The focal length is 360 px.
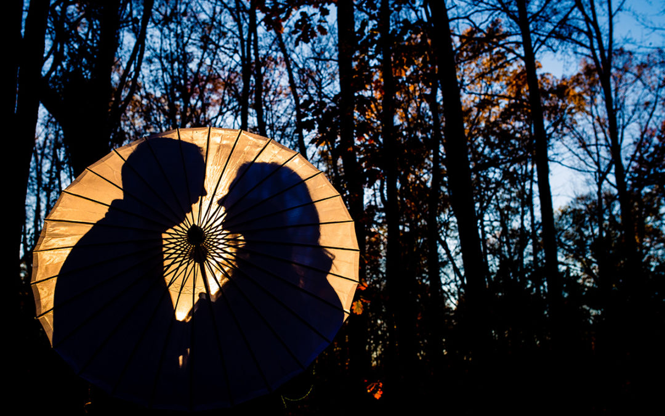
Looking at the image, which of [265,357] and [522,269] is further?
[522,269]

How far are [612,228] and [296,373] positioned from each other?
2002 cm

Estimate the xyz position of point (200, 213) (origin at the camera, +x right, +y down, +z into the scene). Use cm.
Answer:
(-91, 4, 250)

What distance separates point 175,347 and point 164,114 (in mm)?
11309

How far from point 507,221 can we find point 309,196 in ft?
54.7

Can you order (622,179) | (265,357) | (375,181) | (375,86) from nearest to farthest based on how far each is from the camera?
(265,357) < (375,181) < (375,86) < (622,179)

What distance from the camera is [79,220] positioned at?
2.36 meters

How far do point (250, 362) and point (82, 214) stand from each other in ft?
4.79

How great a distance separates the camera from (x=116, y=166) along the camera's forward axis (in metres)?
2.45

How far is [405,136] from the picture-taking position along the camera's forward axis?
21.2 feet

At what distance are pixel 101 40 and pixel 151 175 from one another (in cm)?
345

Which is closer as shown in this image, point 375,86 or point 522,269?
point 375,86

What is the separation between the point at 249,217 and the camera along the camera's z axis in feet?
8.38

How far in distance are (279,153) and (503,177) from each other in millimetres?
10449

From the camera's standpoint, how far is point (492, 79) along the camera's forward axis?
1230 centimetres

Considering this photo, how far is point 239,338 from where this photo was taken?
2359mm

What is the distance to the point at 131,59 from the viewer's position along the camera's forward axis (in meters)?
5.18

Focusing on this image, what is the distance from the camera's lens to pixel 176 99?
11.6 meters

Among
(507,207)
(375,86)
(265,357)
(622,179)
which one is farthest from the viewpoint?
(507,207)

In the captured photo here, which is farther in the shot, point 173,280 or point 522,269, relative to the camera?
point 522,269

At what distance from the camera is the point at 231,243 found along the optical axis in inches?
99.7

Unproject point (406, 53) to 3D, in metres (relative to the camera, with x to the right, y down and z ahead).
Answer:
(1.13, -2.34, 5.51)

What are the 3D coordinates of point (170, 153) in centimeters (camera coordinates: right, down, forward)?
(-112, -38, 251)
